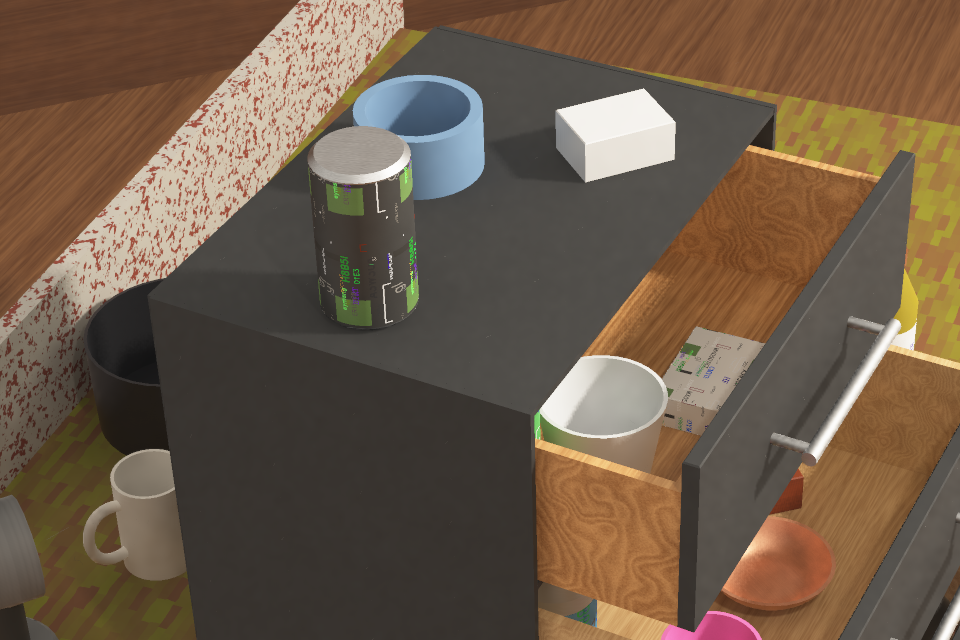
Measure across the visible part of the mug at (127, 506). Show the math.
Real size ~ 10.2 cm
Edge pixels: (121, 460), (137, 576)
Size in pixels = sqrt((137 - 121)**2 + (576 - 460)**2) = 117 px
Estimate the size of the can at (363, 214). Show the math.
Real size ~ 13.4 cm
Edge pixels: (356, 126), (373, 329)
Size in pixels = sqrt((373 - 356)**2 + (329 - 126)**2) = 204 px
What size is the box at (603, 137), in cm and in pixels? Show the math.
Real size ~ 8.7 cm
Edge pixels: (558, 149), (673, 120)
Size in pixels = sqrt((673 - 558)**2 + (149 - 120)**2) = 119 px
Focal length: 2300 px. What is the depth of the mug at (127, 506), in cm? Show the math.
Distance from the camera = focal length * real size / size in pixels = 2300 * 10.2 / 117 = 200.5 cm
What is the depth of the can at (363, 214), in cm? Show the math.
Distance from the camera = focal length * real size / size in pixels = 2300 * 13.4 / 204 = 151.1 cm
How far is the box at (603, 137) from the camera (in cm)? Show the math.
Distance from the camera = focal length * real size / size in pixels = 2300 * 8.7 / 119 = 168.2 cm
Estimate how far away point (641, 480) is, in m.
1.437
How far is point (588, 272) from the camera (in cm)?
156.0
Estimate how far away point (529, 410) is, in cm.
144.1
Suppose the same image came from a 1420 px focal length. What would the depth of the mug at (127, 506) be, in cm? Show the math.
Distance from the camera = focal length * real size / size in pixels = 1420 * 10.2 / 117 = 123.8 cm
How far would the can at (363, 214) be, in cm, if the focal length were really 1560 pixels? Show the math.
Distance from the camera = focal length * real size / size in pixels = 1560 * 13.4 / 204 = 102.5 cm
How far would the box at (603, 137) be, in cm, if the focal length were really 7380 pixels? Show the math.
Distance from the camera = focal length * real size / size in pixels = 7380 * 8.7 / 119 = 539.5 cm
